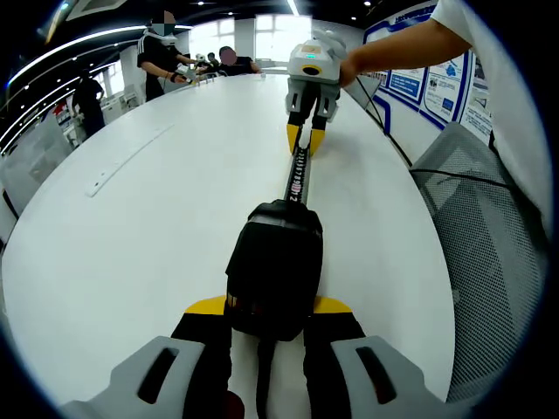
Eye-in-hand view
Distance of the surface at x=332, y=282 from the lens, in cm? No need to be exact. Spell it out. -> fifteen centimetres
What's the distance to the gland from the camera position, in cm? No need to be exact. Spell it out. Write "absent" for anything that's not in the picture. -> absent
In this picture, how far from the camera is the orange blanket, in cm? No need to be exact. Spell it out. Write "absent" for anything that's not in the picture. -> absent
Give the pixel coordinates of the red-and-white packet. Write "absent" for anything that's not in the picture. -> absent
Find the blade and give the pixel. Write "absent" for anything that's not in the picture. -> x=298, y=175
